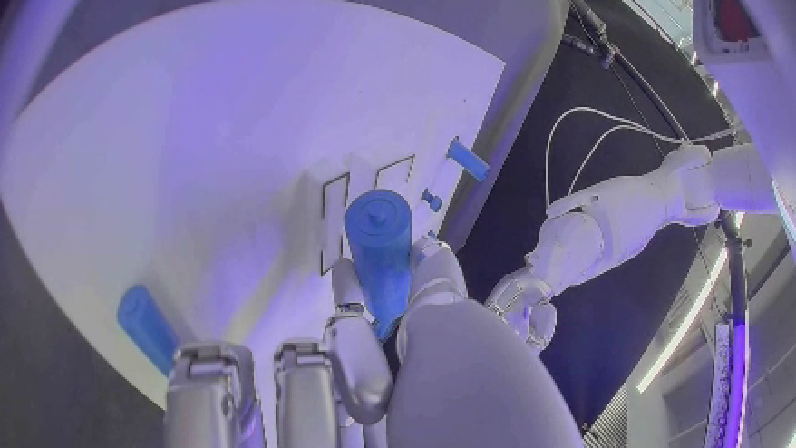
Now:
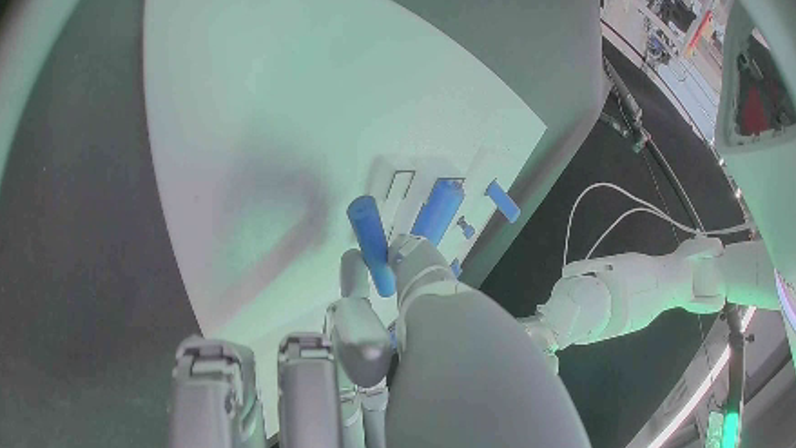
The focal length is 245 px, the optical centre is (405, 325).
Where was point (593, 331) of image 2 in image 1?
[587, 268]
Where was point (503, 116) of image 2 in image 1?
[450, 68]
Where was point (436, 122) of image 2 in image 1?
[362, 105]
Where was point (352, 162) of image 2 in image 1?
[267, 196]
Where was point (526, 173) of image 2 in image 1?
[491, 119]
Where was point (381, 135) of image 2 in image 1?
[293, 150]
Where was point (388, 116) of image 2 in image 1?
[296, 125]
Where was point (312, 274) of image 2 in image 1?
[265, 322]
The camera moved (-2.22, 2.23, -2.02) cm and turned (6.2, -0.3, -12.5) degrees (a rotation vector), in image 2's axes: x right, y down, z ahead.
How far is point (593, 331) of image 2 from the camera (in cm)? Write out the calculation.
In image 1: (587, 268)
Lens distortion: too large to triangulate
Depth ≈ 31.0 cm
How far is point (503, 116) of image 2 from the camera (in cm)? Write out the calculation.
In image 1: (450, 68)
Lens distortion: too large to triangulate
Depth ≈ 18.0 cm
